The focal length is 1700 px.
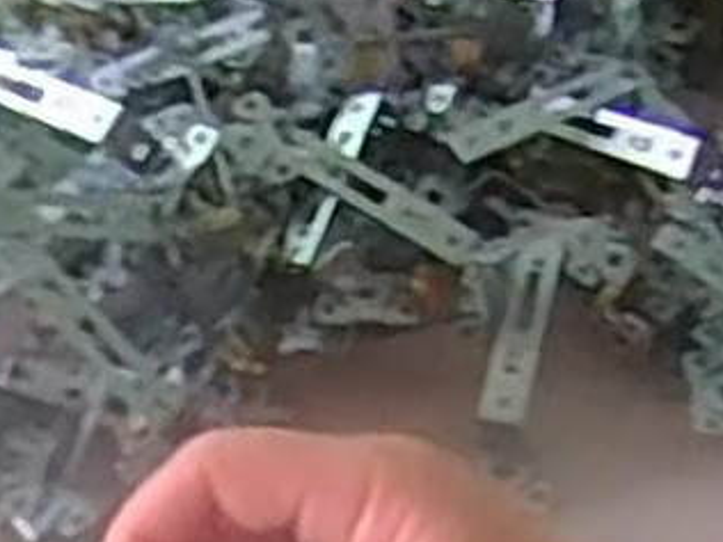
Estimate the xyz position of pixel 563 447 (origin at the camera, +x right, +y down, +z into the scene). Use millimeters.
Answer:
(64, 56, 542)

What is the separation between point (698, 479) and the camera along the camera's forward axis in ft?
1.767

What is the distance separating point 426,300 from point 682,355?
0.284 feet

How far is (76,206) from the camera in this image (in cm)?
49.8

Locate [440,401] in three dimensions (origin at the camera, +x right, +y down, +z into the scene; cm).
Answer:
(2.5, 4.1, 54.4)

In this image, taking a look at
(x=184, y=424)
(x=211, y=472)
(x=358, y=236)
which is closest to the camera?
(x=211, y=472)

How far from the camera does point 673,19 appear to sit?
650 mm

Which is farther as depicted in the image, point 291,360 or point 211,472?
point 291,360

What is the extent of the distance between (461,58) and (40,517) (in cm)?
22.8

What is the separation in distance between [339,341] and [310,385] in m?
0.017

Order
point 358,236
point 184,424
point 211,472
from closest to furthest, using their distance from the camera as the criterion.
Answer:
point 211,472
point 184,424
point 358,236

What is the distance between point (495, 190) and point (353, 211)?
6.6 centimetres

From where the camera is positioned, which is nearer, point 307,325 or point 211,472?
point 211,472

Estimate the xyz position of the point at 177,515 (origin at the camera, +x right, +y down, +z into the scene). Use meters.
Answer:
(-0.044, 0.059, 0.412)

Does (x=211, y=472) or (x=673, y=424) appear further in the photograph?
(x=673, y=424)

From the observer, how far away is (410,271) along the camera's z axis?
53.8 centimetres

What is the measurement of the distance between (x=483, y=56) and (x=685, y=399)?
144 mm

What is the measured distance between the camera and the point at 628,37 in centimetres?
63.2

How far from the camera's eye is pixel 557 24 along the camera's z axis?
0.618 metres

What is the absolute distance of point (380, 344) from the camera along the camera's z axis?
542mm

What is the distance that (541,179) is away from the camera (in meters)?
0.587

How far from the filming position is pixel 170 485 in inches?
16.22

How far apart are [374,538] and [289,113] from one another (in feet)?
0.661
